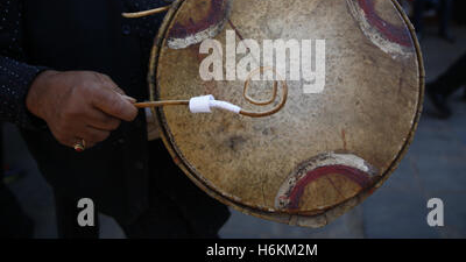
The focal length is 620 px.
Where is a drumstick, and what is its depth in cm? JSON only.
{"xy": [224, 105], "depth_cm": 82.7}
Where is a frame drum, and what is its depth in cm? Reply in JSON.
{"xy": [305, 62], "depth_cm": 87.3}
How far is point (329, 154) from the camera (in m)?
0.876
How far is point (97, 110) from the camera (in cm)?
82.4
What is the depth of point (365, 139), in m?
0.874
